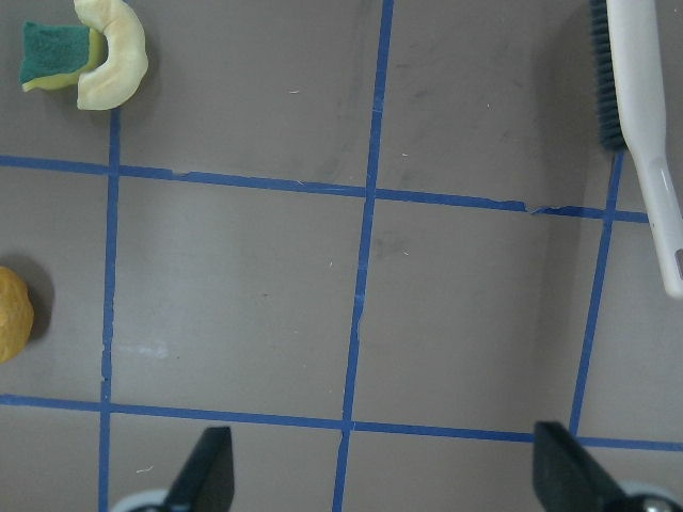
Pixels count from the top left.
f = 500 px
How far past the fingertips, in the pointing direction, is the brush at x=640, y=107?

279 mm.

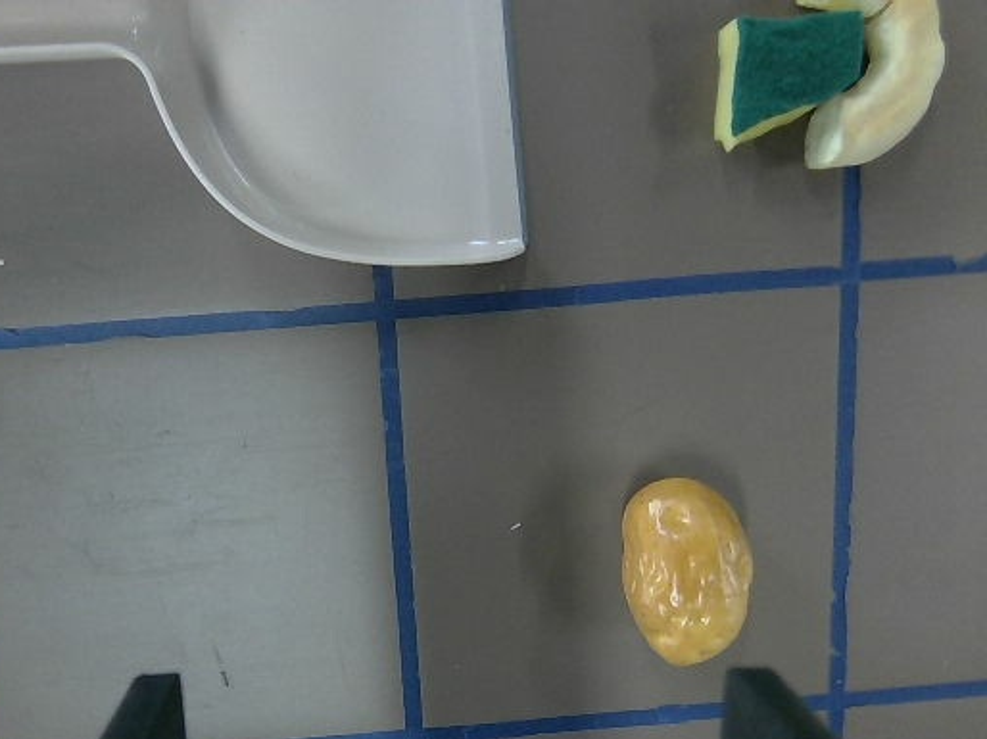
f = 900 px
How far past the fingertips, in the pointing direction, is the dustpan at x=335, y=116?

311 mm.

